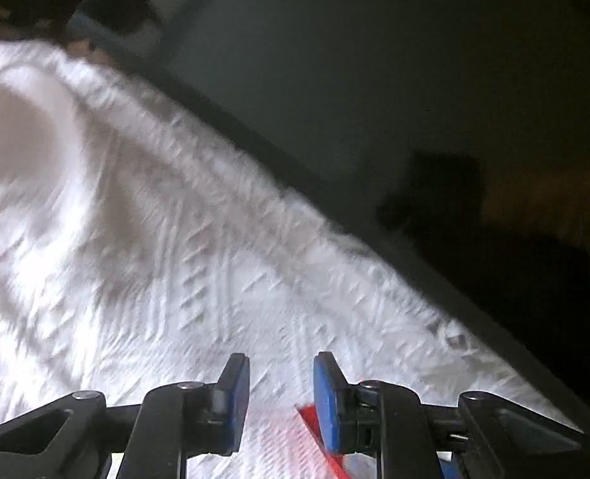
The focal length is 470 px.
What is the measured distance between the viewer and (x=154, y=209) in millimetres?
260

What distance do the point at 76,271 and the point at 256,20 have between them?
0.841ft

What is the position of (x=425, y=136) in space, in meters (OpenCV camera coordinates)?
(0.098, -0.077, 0.339)

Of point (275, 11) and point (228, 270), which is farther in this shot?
point (275, 11)

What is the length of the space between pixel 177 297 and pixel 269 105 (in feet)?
0.65

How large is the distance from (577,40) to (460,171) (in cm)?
14.1

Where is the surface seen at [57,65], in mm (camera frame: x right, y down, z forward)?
(-181, -135, 314)

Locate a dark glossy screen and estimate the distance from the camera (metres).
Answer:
(406,52), 0.332 metres

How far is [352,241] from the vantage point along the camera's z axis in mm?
354

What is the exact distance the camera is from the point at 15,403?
0.527 feet

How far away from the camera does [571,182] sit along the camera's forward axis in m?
0.31

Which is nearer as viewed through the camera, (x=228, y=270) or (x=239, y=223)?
(x=228, y=270)

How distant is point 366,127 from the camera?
352 mm

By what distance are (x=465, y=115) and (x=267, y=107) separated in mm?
156

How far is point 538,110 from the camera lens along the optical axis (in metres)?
0.31

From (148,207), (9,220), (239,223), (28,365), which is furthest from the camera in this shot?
(239,223)

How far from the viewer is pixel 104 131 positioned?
280 mm

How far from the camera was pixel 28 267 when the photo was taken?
0.21 meters
